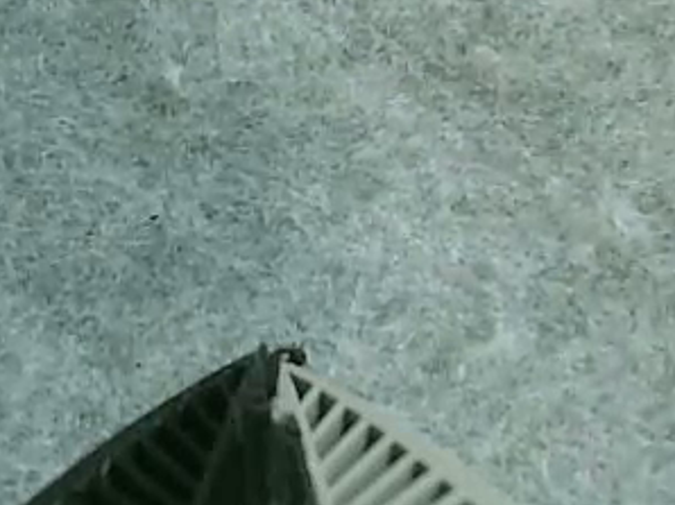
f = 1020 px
how far away is the spot at pixel (x=386, y=105) from the camera in this shot
Measure in metres. Answer: ~0.193 metres
how far away is the spot at pixel (x=227, y=334) from the camera in this shot
Measure in metres. Answer: ~0.181 metres
how far away is the spot at pixel (x=168, y=352) from the camera in this shot
Measure in metres. Answer: ~0.180 metres
how far away is the spot at pixel (x=644, y=309) from the camera in this shot
Measure in metres. Answer: ~0.186 metres
how far away is the spot at pixel (x=202, y=241) from the camera in this shot
Measure in metres. Answer: ~0.185 metres
how far away is the spot at pixel (x=544, y=499) from the camera in this shot
Measure in metres. Answer: ~0.177 metres
is the camera less than 0.35 metres away from the spot at pixel (x=590, y=211)
Yes or no? Answer: yes
